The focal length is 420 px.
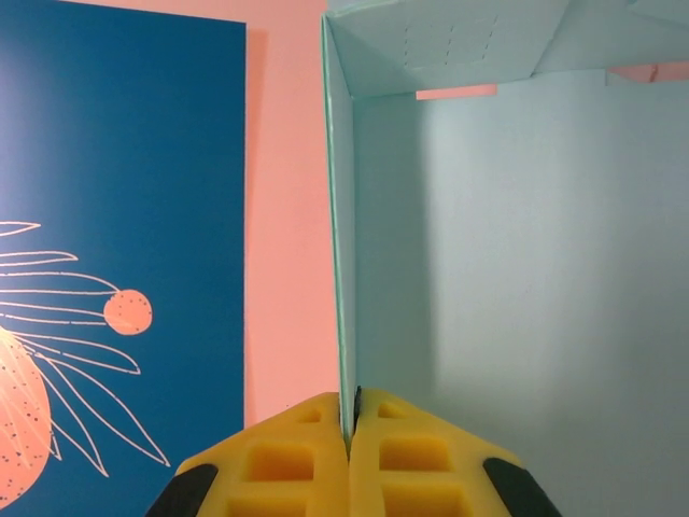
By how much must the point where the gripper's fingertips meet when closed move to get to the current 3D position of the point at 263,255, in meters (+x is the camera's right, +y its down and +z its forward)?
(-0.069, -0.037, 0.258)

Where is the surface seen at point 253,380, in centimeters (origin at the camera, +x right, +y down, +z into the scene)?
(-7.8, 10.4, 35.9)

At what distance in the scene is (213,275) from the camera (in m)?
0.34

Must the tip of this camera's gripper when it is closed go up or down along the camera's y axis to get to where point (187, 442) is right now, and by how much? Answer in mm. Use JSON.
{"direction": "down", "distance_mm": 119}

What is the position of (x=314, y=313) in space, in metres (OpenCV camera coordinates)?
(-0.026, 0.048, 0.364)

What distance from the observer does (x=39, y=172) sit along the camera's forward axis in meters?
0.31

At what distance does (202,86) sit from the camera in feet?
1.08

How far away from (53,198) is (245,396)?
21.6 cm

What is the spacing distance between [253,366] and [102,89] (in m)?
0.25

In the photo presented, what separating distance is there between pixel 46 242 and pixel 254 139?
17.6 cm

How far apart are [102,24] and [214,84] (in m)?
0.09

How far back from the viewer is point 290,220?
353mm

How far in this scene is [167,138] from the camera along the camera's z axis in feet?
1.07

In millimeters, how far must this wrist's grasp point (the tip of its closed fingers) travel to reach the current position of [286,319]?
272

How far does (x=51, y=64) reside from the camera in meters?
0.31

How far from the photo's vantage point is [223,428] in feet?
1.17

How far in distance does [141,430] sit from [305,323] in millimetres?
158

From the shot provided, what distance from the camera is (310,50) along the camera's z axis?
1.129 feet

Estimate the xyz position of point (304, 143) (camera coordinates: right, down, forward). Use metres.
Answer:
(-0.034, -0.094, 0.350)

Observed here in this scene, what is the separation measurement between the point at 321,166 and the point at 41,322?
9.80 inches

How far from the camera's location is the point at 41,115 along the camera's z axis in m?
0.31
